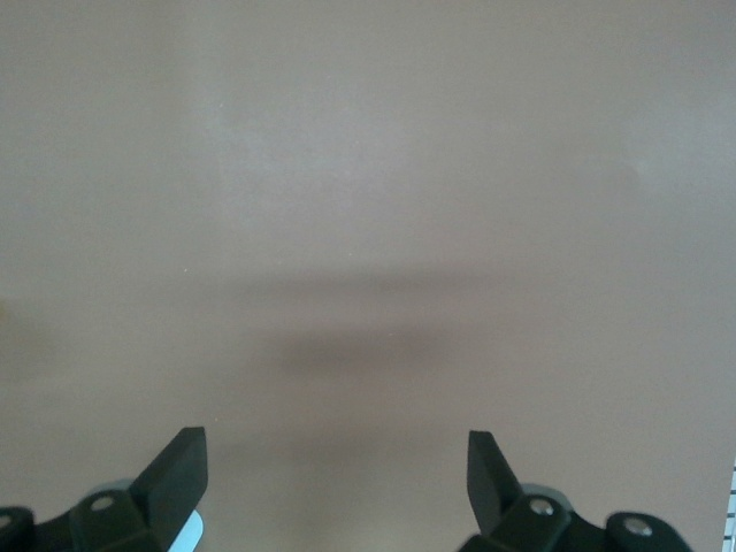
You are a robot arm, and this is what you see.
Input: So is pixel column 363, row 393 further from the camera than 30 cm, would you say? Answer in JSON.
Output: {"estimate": true}
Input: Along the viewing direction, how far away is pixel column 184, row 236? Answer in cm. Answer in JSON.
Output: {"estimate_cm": 54.5}
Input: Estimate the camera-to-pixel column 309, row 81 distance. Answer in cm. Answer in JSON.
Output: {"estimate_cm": 53.3}
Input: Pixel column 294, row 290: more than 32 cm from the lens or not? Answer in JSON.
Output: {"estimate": true}
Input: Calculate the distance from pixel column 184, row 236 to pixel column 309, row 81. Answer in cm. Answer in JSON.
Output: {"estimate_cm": 24.3}
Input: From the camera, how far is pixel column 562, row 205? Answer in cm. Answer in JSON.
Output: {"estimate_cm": 58.2}
